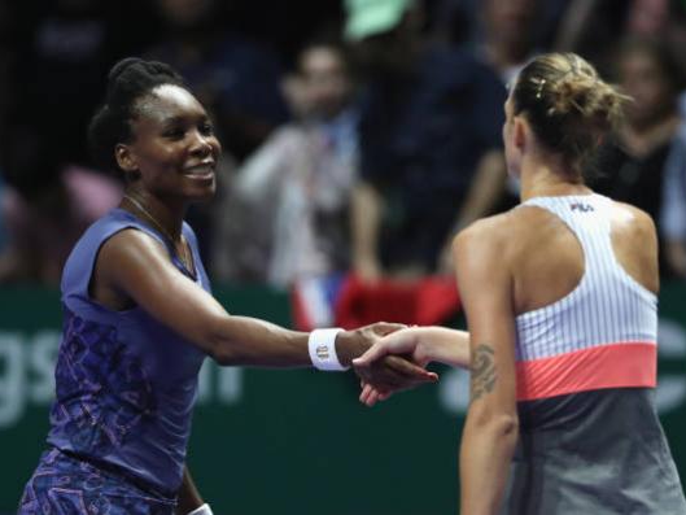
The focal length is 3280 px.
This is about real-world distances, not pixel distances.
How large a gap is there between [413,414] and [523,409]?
26.3 feet

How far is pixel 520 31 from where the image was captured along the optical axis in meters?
15.8

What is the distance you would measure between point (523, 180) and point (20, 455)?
29.1ft

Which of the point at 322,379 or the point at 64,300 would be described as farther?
the point at 322,379

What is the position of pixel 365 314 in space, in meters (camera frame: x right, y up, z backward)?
(0.11, -0.27, -15.70)

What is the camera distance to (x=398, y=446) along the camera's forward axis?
52.9 ft

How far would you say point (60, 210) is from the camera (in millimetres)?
17769

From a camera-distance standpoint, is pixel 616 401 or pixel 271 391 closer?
pixel 616 401

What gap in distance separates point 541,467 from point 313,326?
8051 millimetres

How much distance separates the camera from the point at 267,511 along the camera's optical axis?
16.4 metres

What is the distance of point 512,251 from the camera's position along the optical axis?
7925 millimetres

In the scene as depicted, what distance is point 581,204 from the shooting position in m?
8.21

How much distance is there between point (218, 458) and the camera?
54.2ft

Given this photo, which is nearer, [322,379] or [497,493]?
[497,493]

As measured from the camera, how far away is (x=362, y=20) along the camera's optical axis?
1625 centimetres

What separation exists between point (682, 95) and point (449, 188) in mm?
1538

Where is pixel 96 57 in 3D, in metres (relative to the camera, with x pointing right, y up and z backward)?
(-1.45, 1.18, -19.36)

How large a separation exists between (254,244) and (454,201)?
6.79 feet

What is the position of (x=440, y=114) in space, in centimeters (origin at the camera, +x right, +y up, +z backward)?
(46, 68, -1561)

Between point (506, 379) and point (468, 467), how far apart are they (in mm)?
238

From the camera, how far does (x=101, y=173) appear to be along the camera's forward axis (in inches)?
797
